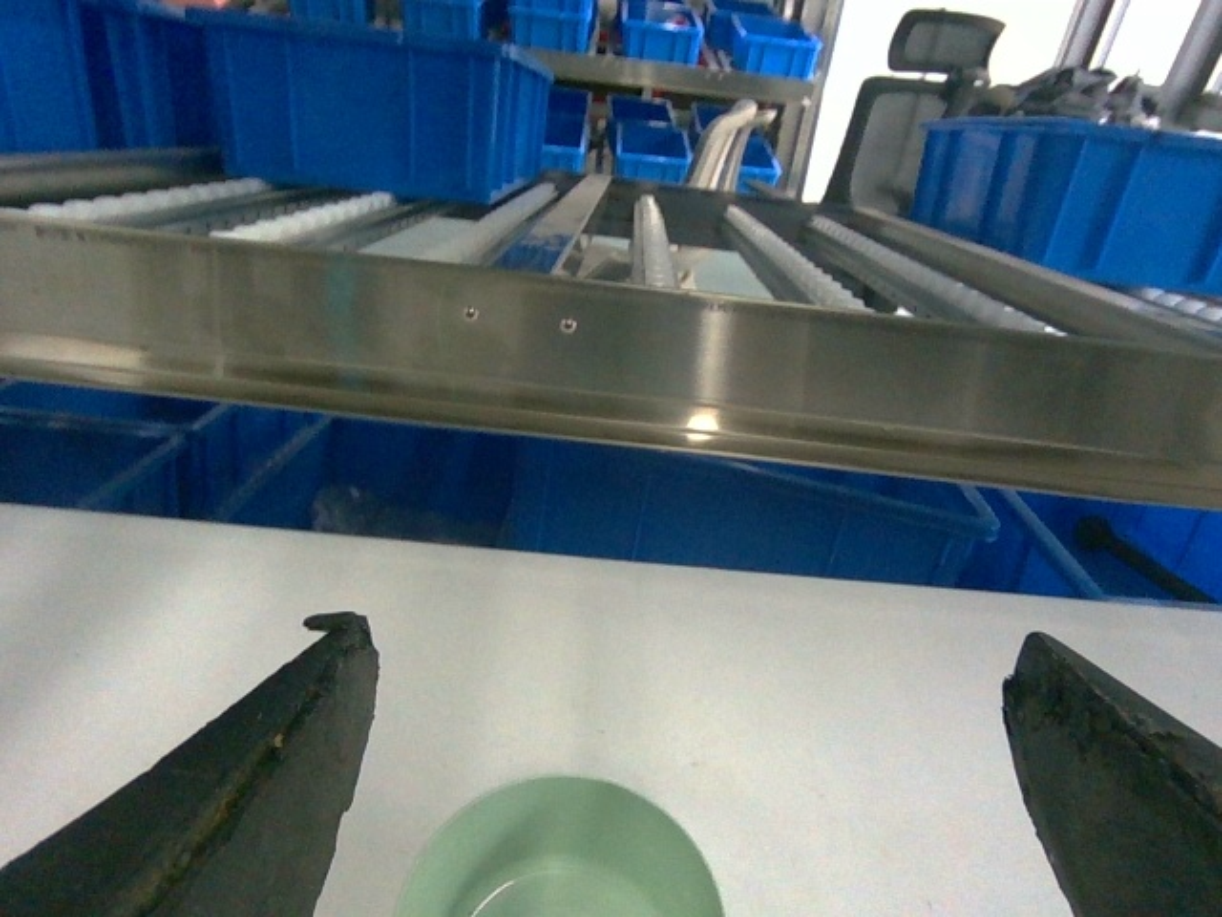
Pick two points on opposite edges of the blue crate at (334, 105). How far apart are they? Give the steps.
True span: about 40.2 cm
Endpoints: (214, 93), (542, 128)
Span in pixels = sqrt((542 - 214)^2 + (128 - 93)^2) = 330 px
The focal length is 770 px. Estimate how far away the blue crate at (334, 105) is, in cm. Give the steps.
Depth = focal length * true span / span in pixels = 770 * 40.2 / 330 = 93.8 cm
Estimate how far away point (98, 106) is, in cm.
80.9
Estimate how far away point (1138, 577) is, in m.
1.004
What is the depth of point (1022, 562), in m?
0.795
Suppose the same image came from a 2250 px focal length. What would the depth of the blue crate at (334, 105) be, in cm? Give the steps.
Depth = focal length * true span / span in pixels = 2250 * 40.2 / 330 = 274.1 cm
